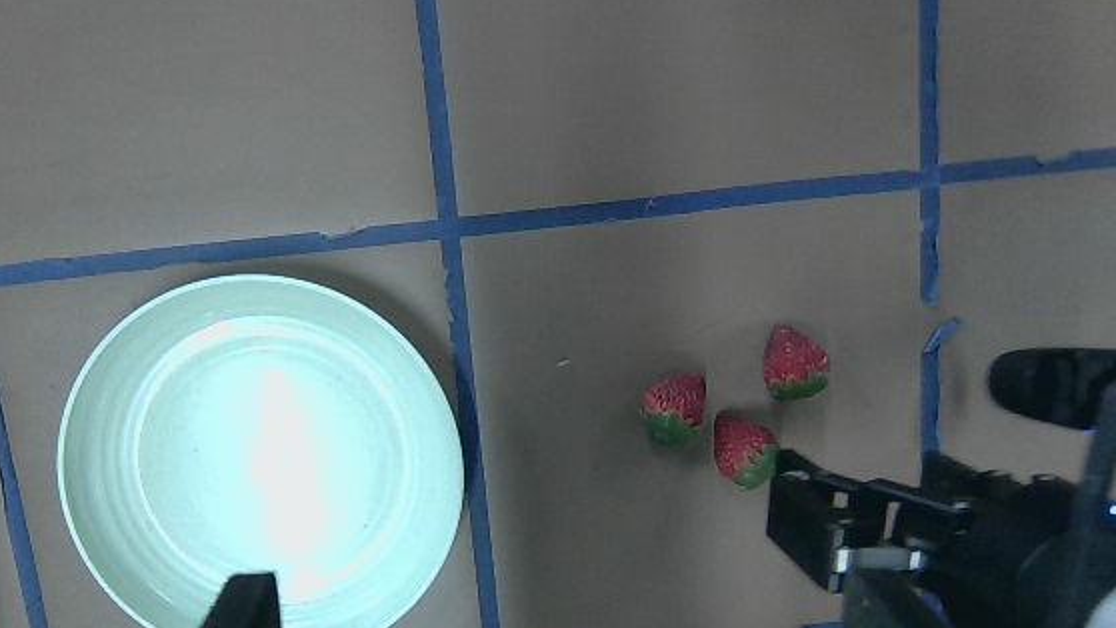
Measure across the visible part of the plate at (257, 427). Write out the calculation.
True span ≈ 19.7 cm
Edge pixels: (61, 436), (460, 496)
Span in the image = √((460 − 61)² + (496 − 436)²) = 403 px
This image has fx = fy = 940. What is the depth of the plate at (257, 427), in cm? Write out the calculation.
Depth = focal length × true span / span in the image = 940 × 19.7 / 403 = 46.0 cm
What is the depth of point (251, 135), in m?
0.446
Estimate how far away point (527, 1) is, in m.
0.438
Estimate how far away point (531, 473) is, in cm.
48.5
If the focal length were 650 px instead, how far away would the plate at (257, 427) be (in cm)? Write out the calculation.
Depth = focal length × true span / span in the image = 650 × 19.7 / 403 = 31.8 cm
